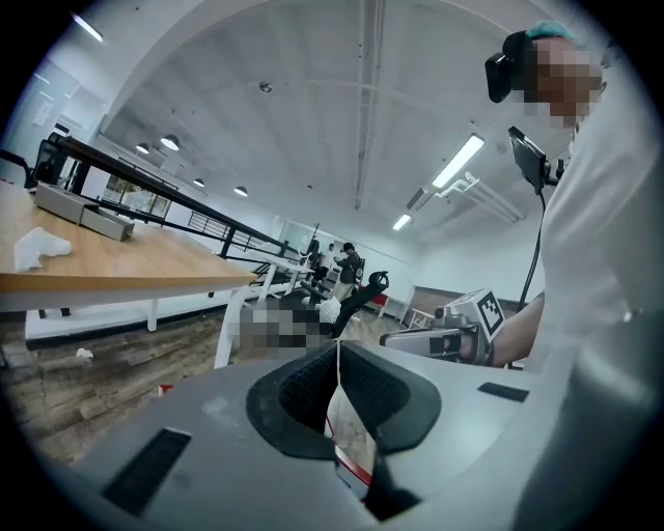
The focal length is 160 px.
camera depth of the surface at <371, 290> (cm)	133
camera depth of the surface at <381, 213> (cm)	525
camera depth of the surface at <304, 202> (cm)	560
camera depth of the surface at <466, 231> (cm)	325
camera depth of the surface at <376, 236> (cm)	556
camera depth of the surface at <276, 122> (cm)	274
